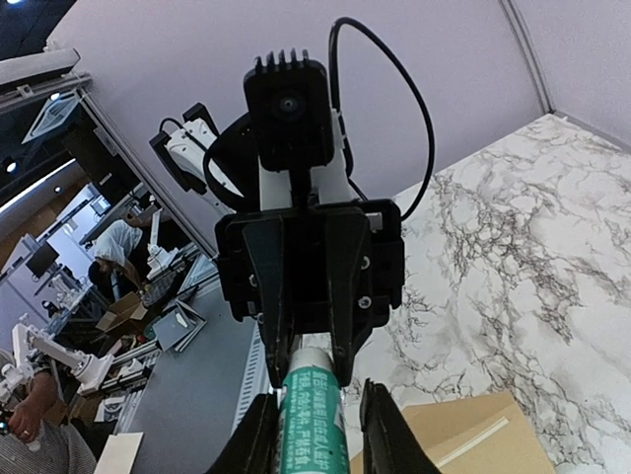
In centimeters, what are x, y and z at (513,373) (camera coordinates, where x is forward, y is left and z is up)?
(32.0, -23.6, -15.8)

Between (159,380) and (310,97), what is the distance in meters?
0.839

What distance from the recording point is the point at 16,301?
2.716 m

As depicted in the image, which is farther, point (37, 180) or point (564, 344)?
point (37, 180)

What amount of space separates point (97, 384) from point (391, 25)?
4.295 feet

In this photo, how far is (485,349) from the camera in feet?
1.208

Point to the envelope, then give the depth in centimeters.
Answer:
(473, 434), 29.4 centimeters

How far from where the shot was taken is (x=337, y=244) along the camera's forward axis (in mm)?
149

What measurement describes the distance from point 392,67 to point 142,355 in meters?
1.037

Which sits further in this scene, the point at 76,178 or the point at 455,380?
the point at 76,178

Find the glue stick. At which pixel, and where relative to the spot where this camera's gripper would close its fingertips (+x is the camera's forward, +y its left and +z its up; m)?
(314, 405), offset (-0.011, -0.001, 0.007)

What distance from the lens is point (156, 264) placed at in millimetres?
1483

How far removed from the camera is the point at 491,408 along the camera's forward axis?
0.305 m

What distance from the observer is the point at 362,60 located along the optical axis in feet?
2.303

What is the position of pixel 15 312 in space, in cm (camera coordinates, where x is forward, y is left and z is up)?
(265.9, 314.4, -82.9)

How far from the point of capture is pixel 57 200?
392.0 centimetres

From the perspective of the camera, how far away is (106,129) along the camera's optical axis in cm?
77.2

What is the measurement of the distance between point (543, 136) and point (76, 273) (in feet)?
13.612

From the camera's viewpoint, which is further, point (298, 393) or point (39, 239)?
point (39, 239)
